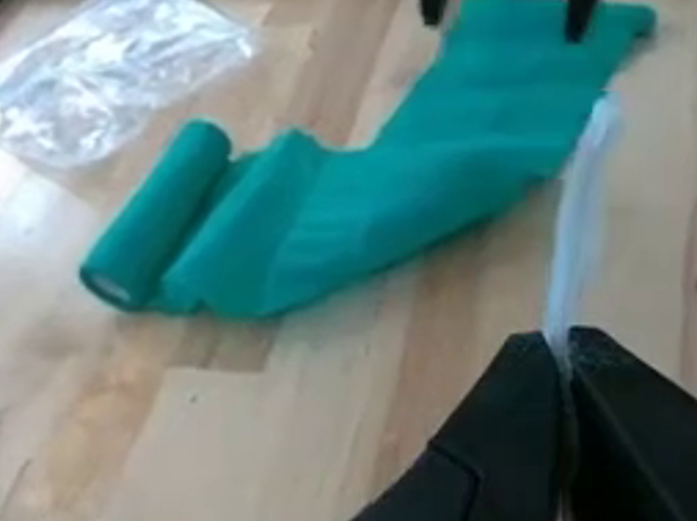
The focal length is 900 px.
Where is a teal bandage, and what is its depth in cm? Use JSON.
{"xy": [378, 188], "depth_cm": 40.4}
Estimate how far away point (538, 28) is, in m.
0.498
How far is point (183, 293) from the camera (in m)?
0.388
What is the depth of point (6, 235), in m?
0.467
